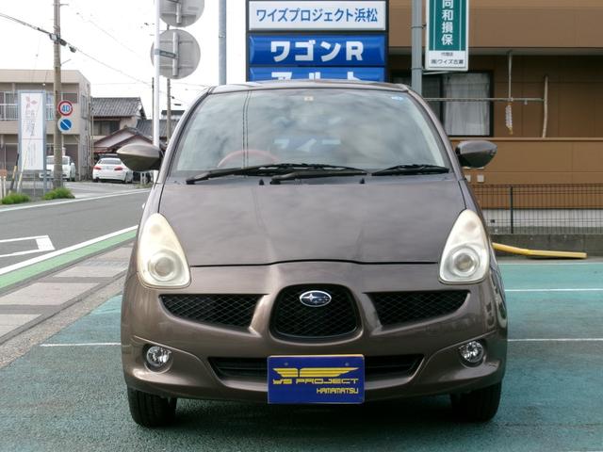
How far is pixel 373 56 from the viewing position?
12875 millimetres

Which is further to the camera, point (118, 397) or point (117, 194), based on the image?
point (117, 194)

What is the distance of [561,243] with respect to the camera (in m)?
11.4

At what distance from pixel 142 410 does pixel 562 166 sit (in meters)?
13.0

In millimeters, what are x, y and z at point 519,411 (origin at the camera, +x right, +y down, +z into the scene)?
(1125, 955, 4098)

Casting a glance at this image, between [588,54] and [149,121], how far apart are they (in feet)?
206

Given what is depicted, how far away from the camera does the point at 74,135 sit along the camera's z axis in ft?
181

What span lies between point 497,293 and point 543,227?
8437 mm

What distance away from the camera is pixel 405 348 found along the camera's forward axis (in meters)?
3.28

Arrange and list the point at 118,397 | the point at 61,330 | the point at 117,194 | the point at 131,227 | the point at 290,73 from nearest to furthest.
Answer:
the point at 118,397
the point at 61,330
the point at 290,73
the point at 131,227
the point at 117,194

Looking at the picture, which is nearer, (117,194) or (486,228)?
(486,228)

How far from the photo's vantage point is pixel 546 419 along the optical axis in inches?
156

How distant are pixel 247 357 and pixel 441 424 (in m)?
1.18

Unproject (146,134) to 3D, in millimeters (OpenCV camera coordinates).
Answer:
(-13674, -8105, 70062)

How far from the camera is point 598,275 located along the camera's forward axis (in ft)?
30.9

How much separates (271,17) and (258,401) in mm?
10554

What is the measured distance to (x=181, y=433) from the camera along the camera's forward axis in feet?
12.4

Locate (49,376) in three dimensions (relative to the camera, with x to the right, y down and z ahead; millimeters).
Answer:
(-1563, 932, 4926)

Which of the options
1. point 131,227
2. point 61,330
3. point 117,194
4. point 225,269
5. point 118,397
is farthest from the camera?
point 117,194

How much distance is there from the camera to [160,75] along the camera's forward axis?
14227 millimetres

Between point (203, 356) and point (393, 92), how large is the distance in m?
2.30

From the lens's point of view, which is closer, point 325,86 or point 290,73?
point 325,86

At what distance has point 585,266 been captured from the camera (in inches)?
405
